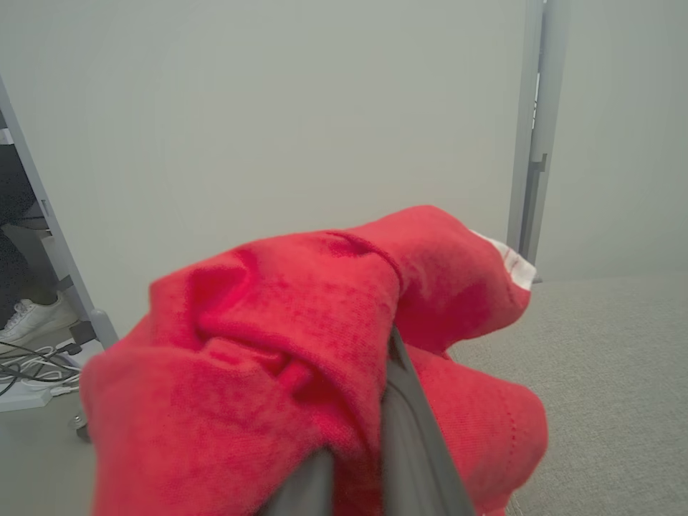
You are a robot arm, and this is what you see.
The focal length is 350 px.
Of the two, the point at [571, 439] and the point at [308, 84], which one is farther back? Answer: The point at [308, 84]
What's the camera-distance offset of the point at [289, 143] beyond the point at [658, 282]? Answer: 9.3 inches
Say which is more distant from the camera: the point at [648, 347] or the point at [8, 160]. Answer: The point at [8, 160]
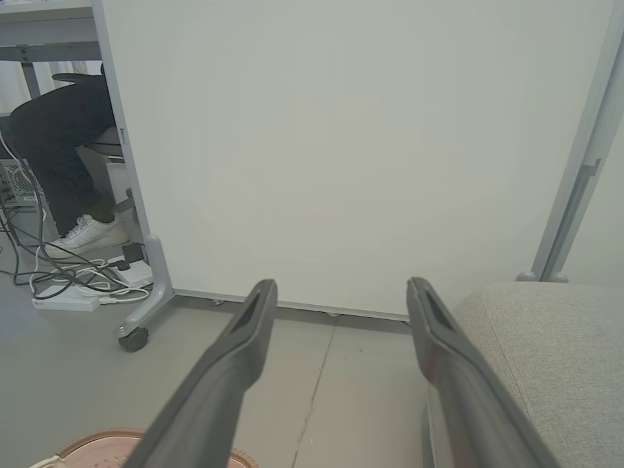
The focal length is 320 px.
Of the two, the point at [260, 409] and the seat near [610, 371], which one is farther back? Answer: The point at [260, 409]
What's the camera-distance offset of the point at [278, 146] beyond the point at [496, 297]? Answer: 10.2 inches
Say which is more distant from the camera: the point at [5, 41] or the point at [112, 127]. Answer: The point at [112, 127]
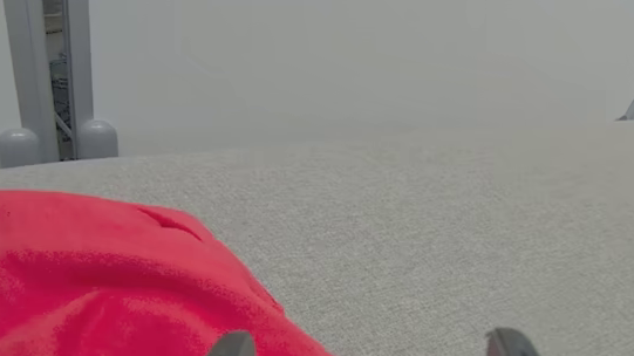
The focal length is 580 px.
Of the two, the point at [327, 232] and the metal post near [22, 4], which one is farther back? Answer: The metal post near [22, 4]
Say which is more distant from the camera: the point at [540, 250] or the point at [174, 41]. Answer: The point at [174, 41]
